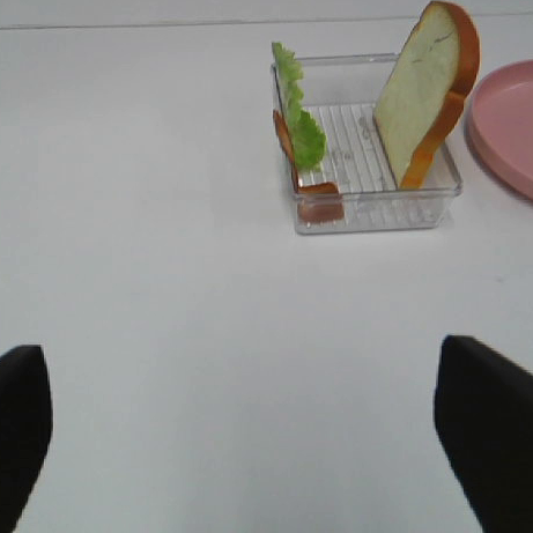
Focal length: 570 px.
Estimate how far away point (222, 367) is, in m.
0.40
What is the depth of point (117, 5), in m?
0.73
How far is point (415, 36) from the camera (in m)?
0.49
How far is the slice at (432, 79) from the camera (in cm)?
46.5
